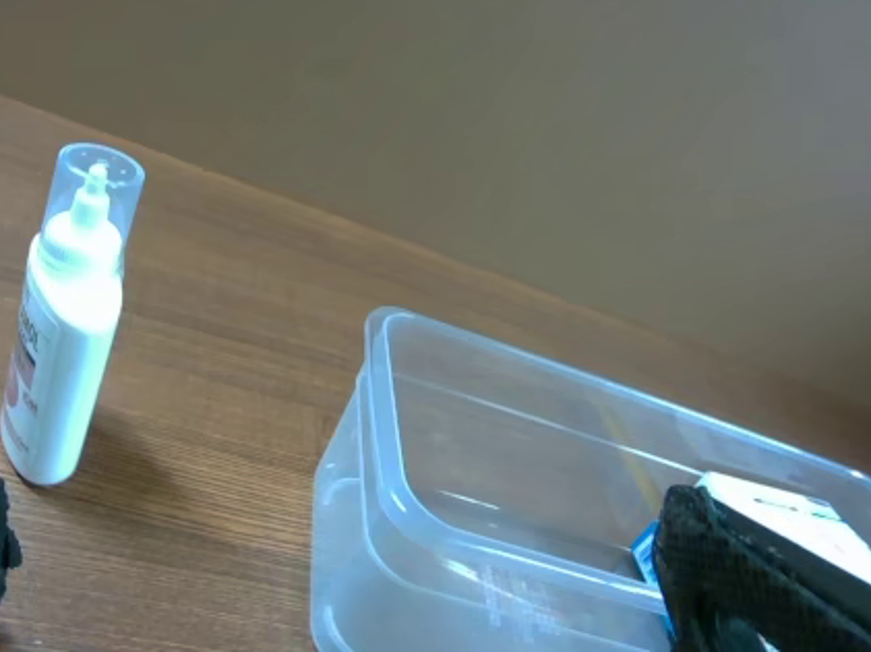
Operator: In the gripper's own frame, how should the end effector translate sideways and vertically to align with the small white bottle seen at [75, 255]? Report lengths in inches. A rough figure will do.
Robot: Left 4 inches, down 1 inch.
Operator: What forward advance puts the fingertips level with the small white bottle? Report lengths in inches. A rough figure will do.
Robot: 6 inches.
